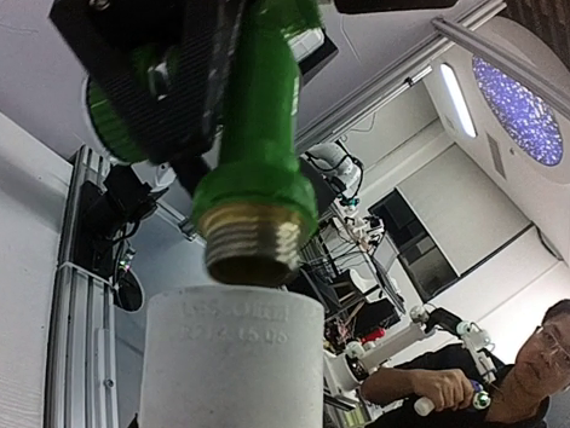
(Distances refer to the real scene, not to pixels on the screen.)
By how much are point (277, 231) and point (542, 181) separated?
447.7cm

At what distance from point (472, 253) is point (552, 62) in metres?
3.223

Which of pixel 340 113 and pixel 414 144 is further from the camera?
pixel 414 144

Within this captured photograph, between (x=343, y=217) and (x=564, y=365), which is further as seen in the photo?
(x=343, y=217)

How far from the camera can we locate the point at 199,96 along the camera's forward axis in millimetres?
87

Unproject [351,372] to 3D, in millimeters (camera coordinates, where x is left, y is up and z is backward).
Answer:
(-187, -428, -1054)

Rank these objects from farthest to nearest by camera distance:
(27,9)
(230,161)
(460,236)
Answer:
1. (460,236)
2. (27,9)
3. (230,161)

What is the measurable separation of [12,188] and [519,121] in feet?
11.759

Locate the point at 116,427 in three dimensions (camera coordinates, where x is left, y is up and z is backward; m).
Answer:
(0.198, -0.262, -0.424)

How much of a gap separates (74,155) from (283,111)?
0.746m

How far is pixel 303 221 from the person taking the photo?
8.6 cm

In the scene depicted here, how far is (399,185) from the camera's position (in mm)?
5819

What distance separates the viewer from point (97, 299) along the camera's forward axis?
53.9 centimetres

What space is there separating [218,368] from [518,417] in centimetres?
91.0

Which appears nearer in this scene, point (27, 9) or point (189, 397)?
point (189, 397)

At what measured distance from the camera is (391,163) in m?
5.733

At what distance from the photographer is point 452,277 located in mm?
5115

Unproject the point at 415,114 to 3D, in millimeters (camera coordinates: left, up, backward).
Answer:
(-1818, 1360, -5393)

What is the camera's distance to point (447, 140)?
553.2cm

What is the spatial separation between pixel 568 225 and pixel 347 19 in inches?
163.41

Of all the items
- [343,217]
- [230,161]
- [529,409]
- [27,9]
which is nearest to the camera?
[230,161]

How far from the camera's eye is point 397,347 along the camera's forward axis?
1054mm

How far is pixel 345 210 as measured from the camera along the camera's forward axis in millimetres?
3285
